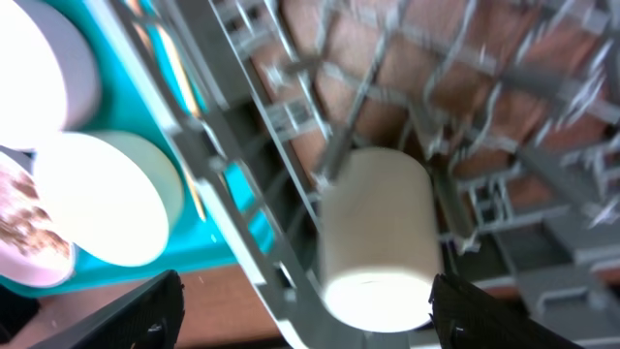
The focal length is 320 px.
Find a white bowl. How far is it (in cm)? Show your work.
Location: (107, 177)
Edges: (35, 155), (173, 224)
Span in the image = √((173 − 35)² + (224 − 155)²) = 154 px
Real span ≈ 12.0 cm
Distance = focal length × real span / span in the image = 320 × 12.0 / 154 = 24.9 cm
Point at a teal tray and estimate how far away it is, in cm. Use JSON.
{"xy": [197, 251], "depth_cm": 31.3}
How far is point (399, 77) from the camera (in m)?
0.205
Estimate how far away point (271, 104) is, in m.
0.231
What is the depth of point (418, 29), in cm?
19.2
